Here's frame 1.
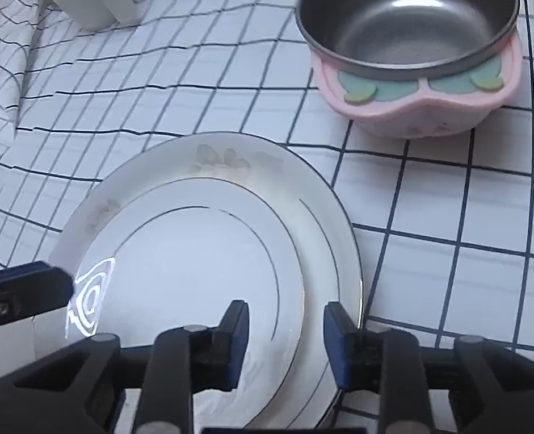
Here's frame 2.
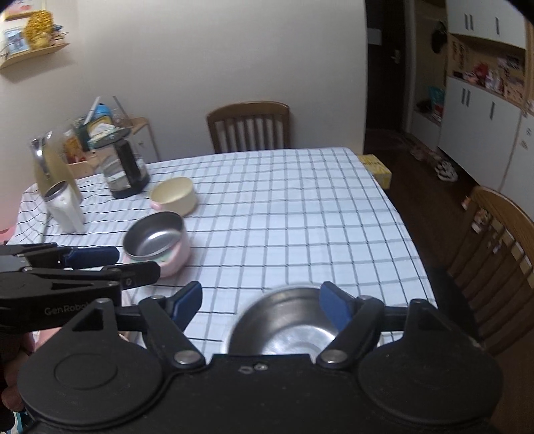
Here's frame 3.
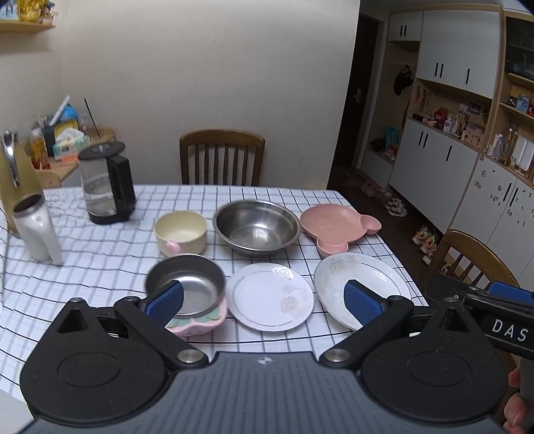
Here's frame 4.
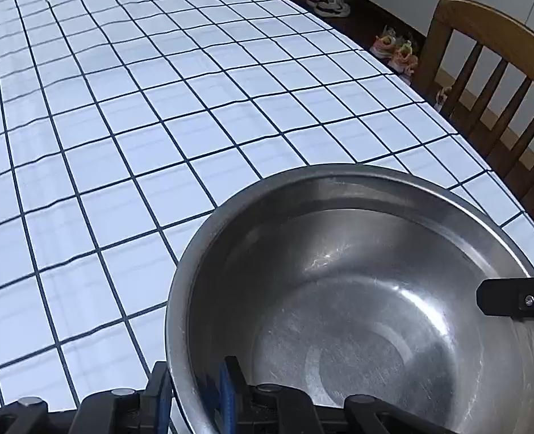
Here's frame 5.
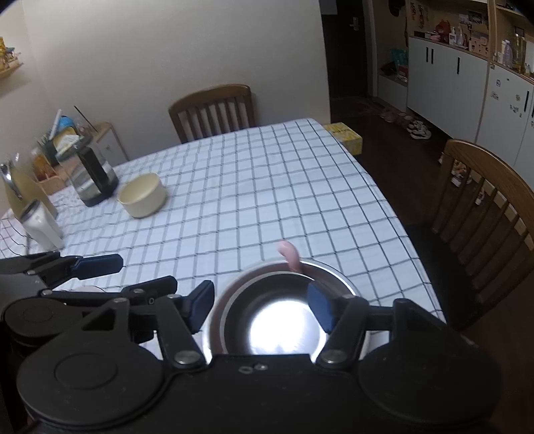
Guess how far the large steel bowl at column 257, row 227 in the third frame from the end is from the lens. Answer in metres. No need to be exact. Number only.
0.60

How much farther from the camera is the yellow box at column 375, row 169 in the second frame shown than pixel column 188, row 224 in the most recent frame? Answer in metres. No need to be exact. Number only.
0.81

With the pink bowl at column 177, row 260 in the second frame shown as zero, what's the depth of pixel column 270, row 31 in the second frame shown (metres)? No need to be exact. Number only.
0.59

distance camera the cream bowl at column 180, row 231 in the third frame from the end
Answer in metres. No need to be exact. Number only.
0.54

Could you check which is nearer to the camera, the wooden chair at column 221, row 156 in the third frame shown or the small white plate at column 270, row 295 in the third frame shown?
small white plate

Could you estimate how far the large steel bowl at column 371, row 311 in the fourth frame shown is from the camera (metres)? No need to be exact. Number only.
0.22

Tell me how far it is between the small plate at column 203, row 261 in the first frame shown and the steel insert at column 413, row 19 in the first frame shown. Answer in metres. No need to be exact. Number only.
0.20

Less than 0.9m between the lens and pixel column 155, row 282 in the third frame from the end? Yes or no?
yes

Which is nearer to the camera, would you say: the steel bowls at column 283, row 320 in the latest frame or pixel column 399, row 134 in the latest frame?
steel bowls at column 283, row 320 in the latest frame

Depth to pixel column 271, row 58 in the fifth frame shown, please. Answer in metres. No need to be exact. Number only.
1.09

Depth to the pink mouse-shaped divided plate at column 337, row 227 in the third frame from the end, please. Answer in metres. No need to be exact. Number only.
0.64

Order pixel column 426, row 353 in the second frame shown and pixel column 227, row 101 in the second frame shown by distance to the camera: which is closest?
pixel column 426, row 353 in the second frame shown

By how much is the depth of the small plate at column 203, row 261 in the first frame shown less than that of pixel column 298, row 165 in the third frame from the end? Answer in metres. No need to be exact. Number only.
1.20

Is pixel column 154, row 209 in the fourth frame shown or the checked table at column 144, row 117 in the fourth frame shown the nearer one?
pixel column 154, row 209 in the fourth frame shown

